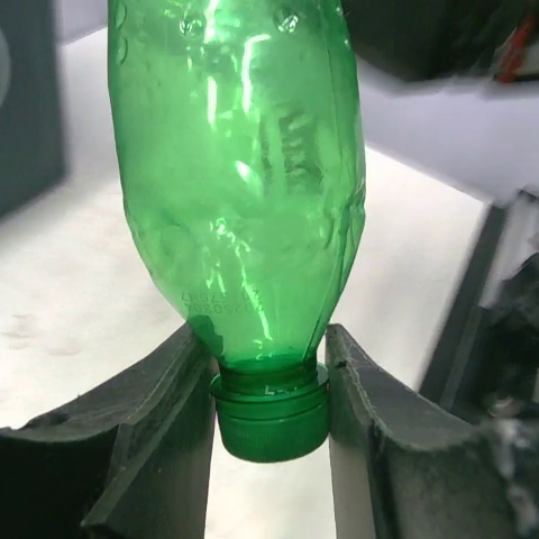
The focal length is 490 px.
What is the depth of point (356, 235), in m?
0.115
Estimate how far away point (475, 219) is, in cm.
67.0
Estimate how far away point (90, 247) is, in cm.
52.5
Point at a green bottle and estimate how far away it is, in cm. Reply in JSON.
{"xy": [231, 70], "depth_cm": 9.3}
